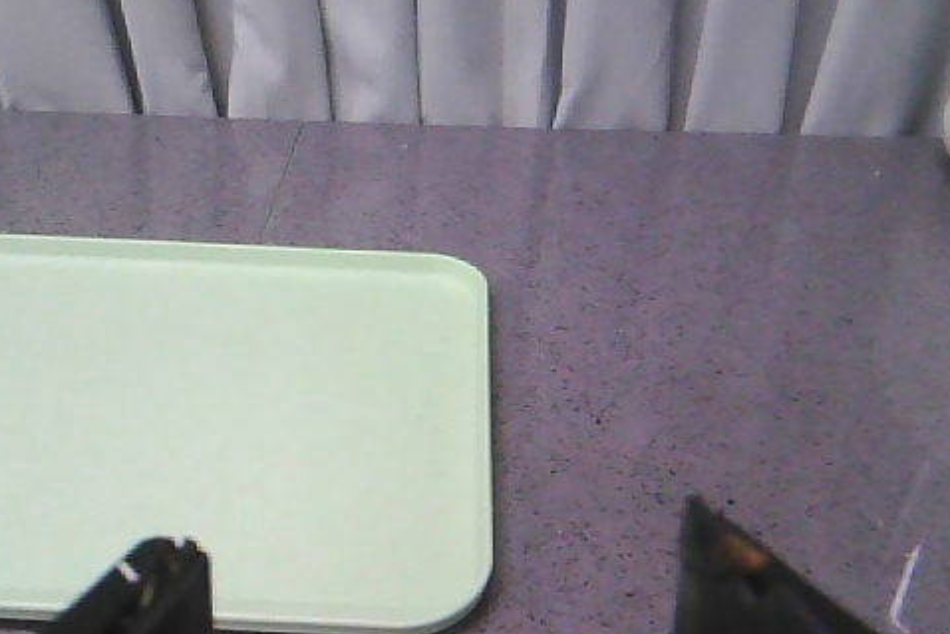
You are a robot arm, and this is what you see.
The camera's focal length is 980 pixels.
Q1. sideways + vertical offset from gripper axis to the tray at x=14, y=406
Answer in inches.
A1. The sideways and vertical offset from the gripper's axis to the tray at x=14, y=406 is 7.3 inches to the left and 4.6 inches down.

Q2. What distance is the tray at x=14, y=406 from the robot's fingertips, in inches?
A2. Distance from the claw tips to the tray at x=14, y=406 is estimated at 14.8 inches.

